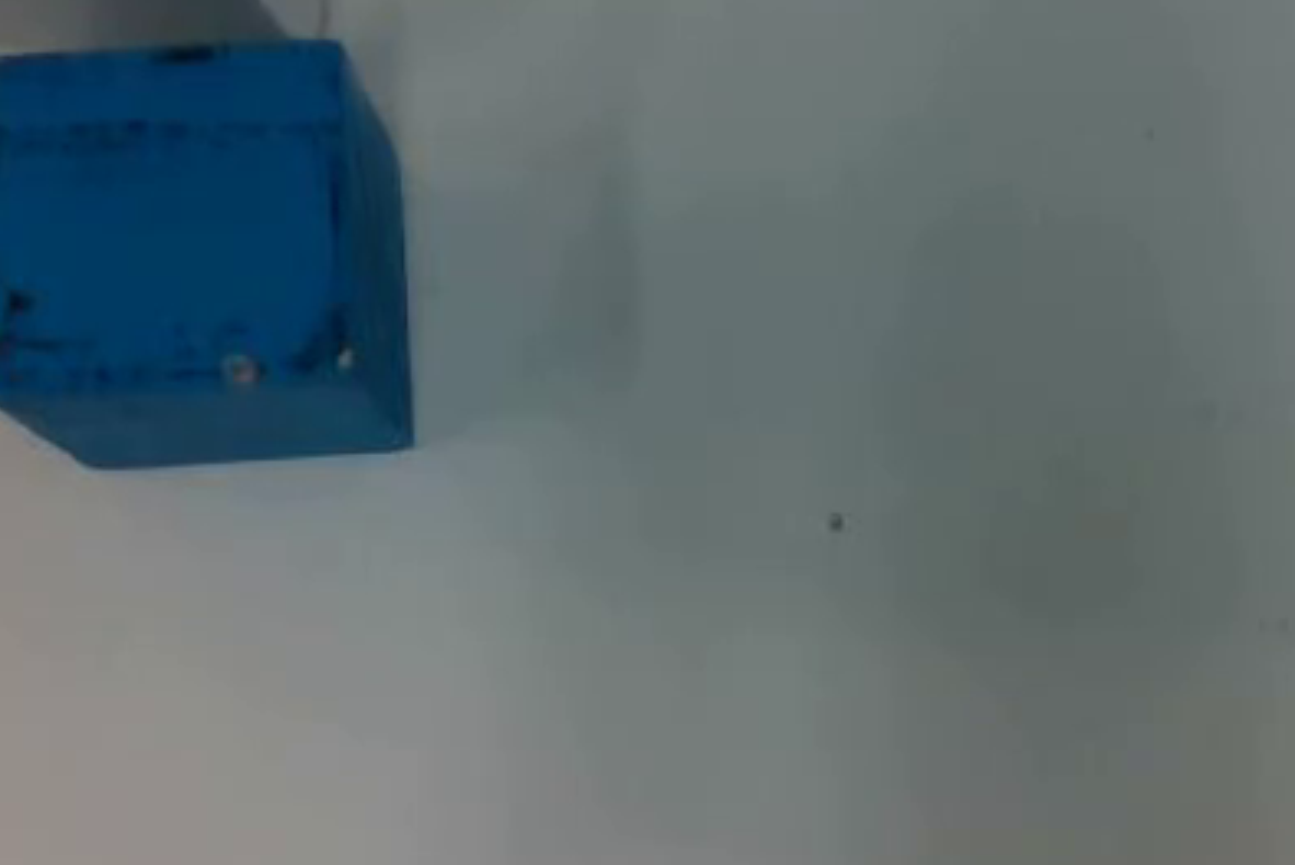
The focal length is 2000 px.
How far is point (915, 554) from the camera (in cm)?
32.7
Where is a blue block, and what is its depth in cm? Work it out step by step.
Pixel: (188, 205)
Endpoints: (180, 49), (200, 463)
Apparent size = sqrt((200 - 180)**2 + (463 - 49)**2) = 414 px
Physical size ~ 6.3 cm
Distance = focal length * physical size / apparent size = 2000 * 6.3 / 414 = 30.4 cm
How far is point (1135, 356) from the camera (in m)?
0.33
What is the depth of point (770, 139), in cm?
33.8
